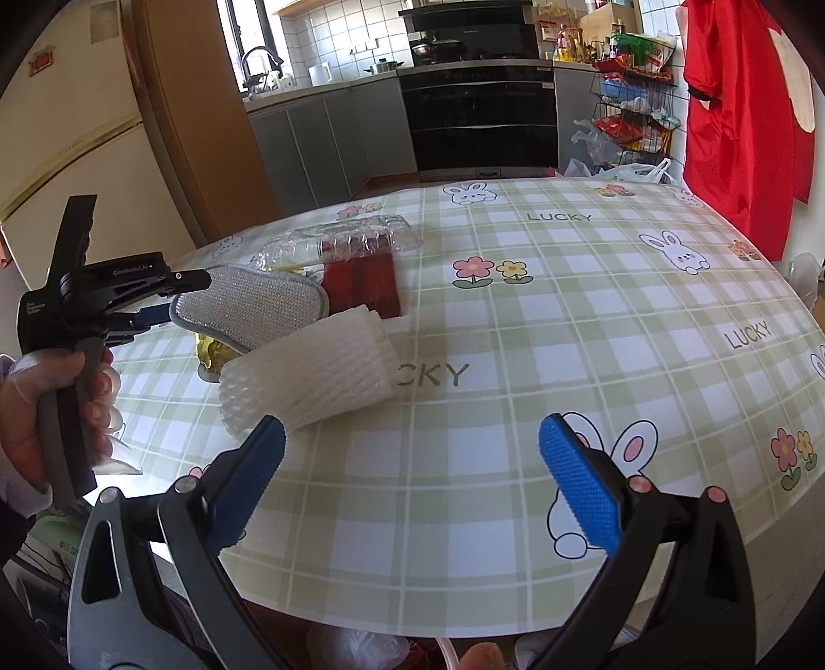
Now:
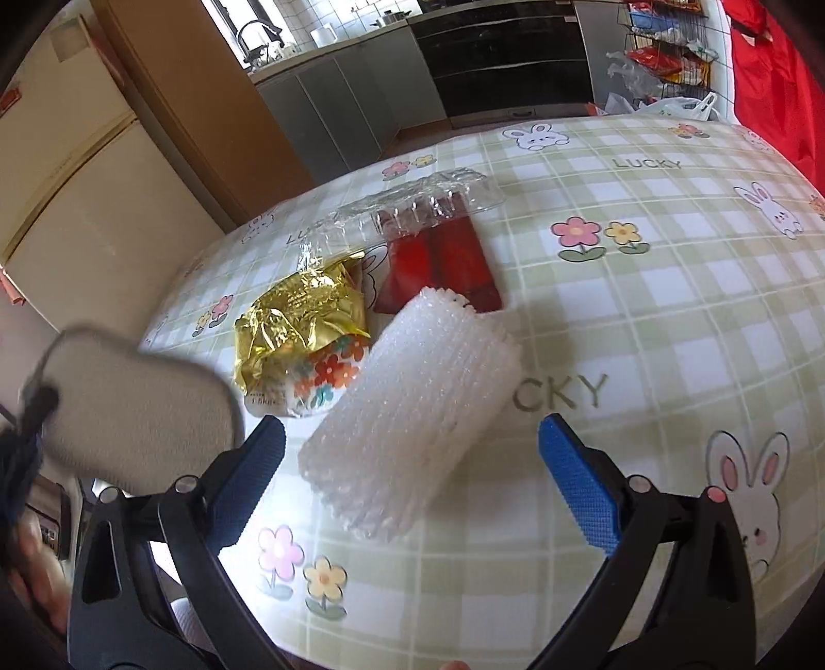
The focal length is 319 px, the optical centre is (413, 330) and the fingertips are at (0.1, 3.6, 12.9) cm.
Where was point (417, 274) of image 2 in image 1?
[340, 289]
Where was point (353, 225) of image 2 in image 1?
[302, 246]
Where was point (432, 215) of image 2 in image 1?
[362, 248]
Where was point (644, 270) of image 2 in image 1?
[521, 295]
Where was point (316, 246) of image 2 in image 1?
[271, 256]
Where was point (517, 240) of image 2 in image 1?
[424, 272]
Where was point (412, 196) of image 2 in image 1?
[350, 231]
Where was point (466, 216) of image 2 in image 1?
[388, 253]
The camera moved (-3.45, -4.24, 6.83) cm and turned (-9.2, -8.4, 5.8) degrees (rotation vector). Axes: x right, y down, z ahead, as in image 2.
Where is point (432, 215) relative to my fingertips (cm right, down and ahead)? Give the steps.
Same point in image 1: (362, 248)
Lens distortion: too large to triangulate
Depth ≈ 24.6 cm
Right of the camera ≈ 1.5 cm
Down from the camera ≈ -9.4 cm
Offset = (right, down, depth) − fingertips = (1.5, -9.4, 24.6) − (0.1, 3.6, 12.9) = (1.4, -13.0, 11.7) cm
Would the fingertips close on that exact spot? no
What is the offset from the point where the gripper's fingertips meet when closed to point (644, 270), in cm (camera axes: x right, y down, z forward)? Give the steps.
Same point in image 1: (521, 295)
Lens distortion: too large to triangulate
Depth ≈ 18.0 cm
Right of the camera ≈ 16.5 cm
Down from the camera ≈ -4.3 cm
Offset = (right, down, depth) − fingertips = (16.5, -4.3, 18.0) − (0.1, 3.6, 12.9) = (16.4, -7.9, 5.1) cm
Would the fingertips close on that exact spot? no
